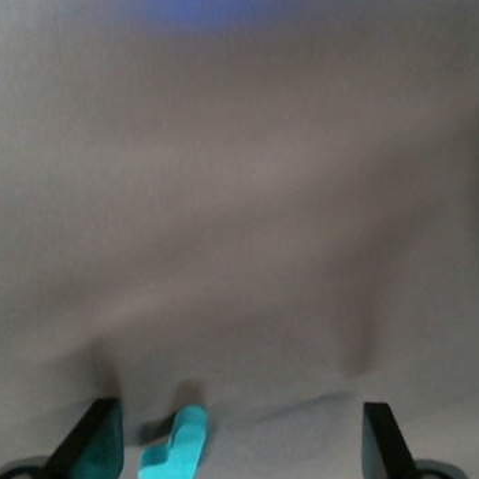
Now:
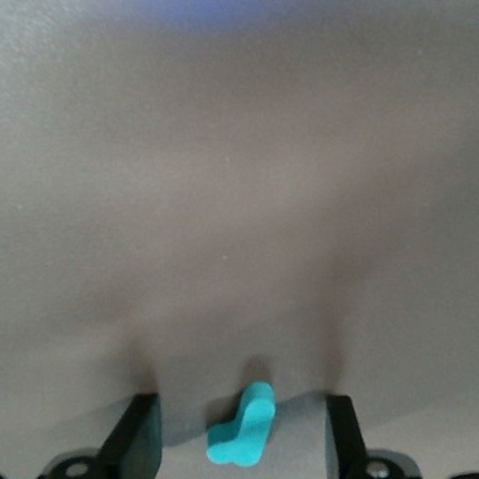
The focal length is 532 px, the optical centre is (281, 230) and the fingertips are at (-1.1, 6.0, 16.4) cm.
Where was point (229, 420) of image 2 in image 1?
[161, 443]
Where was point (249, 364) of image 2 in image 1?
[181, 389]
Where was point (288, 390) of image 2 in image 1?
[220, 414]
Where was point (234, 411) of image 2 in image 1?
[166, 434]
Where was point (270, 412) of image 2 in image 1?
[201, 436]
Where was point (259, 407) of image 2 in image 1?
[190, 431]
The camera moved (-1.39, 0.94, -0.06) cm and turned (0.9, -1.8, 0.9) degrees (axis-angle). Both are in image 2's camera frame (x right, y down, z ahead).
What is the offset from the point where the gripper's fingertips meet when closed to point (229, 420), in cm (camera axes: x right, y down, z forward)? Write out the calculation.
In image 1: (161, 443)
Lens distortion: small
Without the rotation = (161, 443) rotated by (-0.9, 1.8, -0.9) degrees = (181, 453)
Shift in x = 181 - 229 = -48 px
Pixels from centre = 181 - 281 = -100 px
Depth = (focal length * move right - pixels from centre * move ahead) / shift = (532 * (-1.39) - (-100) * (-0.06)) / (-48) = (-739.48 - 6) / (-48) = -745.48 / (-48) = 15.5 cm
Right of the camera = (x - centre x) * depth / focal length = (229 - 281) * 15.5 / 532 = -1.5 cm
Down from the camera = (y - centre y) * depth / focal length = (420 - 230) * 15.5 / 532 = 5.5 cm
Offset = (right, down, depth) - fingertips = (-1.5, 5.5, 15.5) - (-1.1, 6.0, 16.4) = (-0.4, -0.5, -0.9) cm
If I closed now, would that point be between the fingertips? yes
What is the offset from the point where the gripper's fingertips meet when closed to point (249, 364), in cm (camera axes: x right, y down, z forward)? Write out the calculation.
In image 1: (181, 389)
Lens distortion: small
Without the rotation = (181, 389) rotated by (-0.9, 1.8, -0.9) degrees = (200, 399)
Shift in x = 200 - 249 = -49 px
Pixels from centre = 200 - 281 = -81 px
Depth = (focal length * move right - pixels from centre * move ahead) / shift = (532 * (-1.39) - (-81) * (-0.06)) / (-49) = (-739.48 - 4.86) / (-49) = -744.34 / (-49) = 15.2 cm
Right of the camera = (x - centre x) * depth / focal length = (249 - 281) * 15.2 / 532 = -0.9 cm
Down from the camera = (y - centre y) * depth / focal length = (364 - 230) * 15.2 / 532 = 3.8 cm
Offset = (right, down, depth) - fingertips = (-0.9, 3.8, 15.2) - (-1.1, 6.0, 16.4) = (0.2, -2.2, -1.2) cm
If I closed now, would that point be between the fingertips? no
